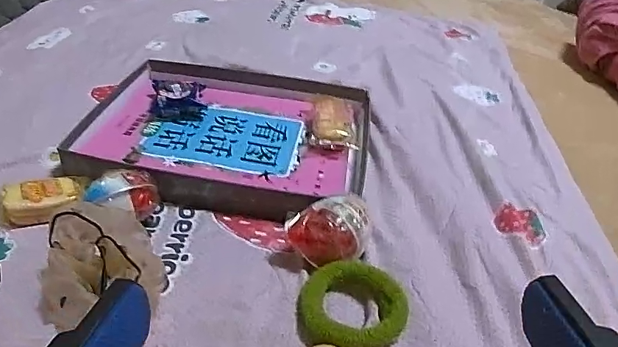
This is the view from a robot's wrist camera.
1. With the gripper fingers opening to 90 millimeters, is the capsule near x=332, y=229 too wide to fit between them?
no
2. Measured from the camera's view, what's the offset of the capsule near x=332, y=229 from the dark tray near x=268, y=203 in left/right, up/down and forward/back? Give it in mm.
57 millimeters right, then 13 millimeters down, then 54 millimeters back
